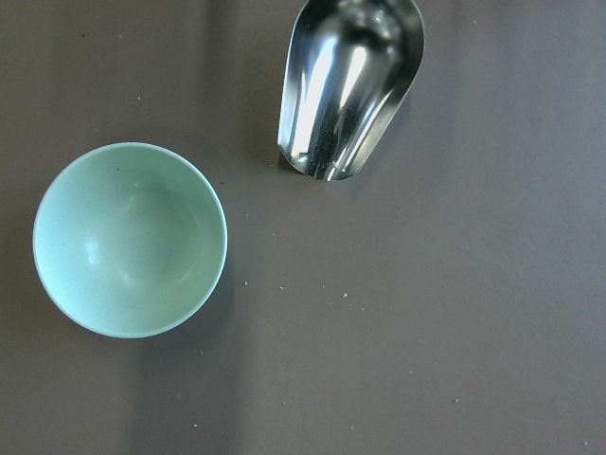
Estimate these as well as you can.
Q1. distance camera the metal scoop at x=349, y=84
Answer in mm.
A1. 336 mm.

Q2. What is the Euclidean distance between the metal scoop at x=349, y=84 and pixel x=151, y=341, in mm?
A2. 258 mm.

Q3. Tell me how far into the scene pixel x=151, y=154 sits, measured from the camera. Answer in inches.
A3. 12.2 in.

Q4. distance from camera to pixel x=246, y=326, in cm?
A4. 35.5 cm.

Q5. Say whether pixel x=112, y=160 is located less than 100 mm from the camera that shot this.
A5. No.

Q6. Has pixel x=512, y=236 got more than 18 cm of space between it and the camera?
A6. Yes.

